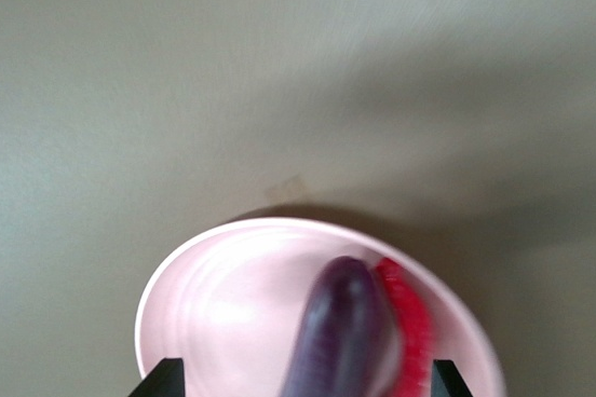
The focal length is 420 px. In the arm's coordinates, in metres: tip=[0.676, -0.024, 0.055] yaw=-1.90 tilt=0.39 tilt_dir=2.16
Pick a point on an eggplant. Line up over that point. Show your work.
Eggplant: pixel (348, 318)
Going straight down, the gripper lands at: (322, 337)
Offset right in the image ≈ 0.010 m
Offset up in the image ≈ 0.008 m
Image right, in the arm's axes = (cos(yaw), sin(yaw)) = (cos(-1.90), sin(-1.90)) = (-0.323, -0.946)
Image up, in the arm's axes = (-sin(yaw), cos(yaw)) = (0.946, -0.323)
Move = offset right * image right + offset up * image up = 0.010 * (-0.323, -0.946) + 0.008 * (0.946, -0.323) = (0.004, -0.012) m
Goal = tip + move = (0.676, -0.024) + (0.004, -0.012) = (0.680, -0.036) m
Length of the move = sqrt(0.004^2 + (-0.012)^2) = 0.013 m
Lined up before the move (within 0.02 m)? 0.013 < 0.02, so yes
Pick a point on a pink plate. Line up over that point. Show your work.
Pink plate: pixel (220, 307)
Going straight down, the gripper lands at: (322, 337)
Offset right in the image ≈ -0.070 m
Offset up in the image ≈ -0.020 m, after correcting for the viewing angle (in raw pixels, the point is above the landing spot)
Image right, in the arm's axes = (cos(yaw), sin(yaw)) = (cos(-1.90), sin(-1.90)) = (-0.323, -0.946)
Image up, in the arm's axes = (-sin(yaw), cos(yaw)) = (0.946, -0.323)
Move = offset right * image right + offset up * image up = -0.070 * (-0.323, -0.946) + (-0.020) * (0.946, -0.323) = (0.004, 0.073) m
Goal = tip + move = (0.676, -0.024) + (0.004, 0.073) = (0.680, 0.049) m
Length of the move = sqrt(0.004^2 + 0.073^2) = 0.073 m
Lined up before the move (within 0.02 m)? 0.073 >= 0.02, so no
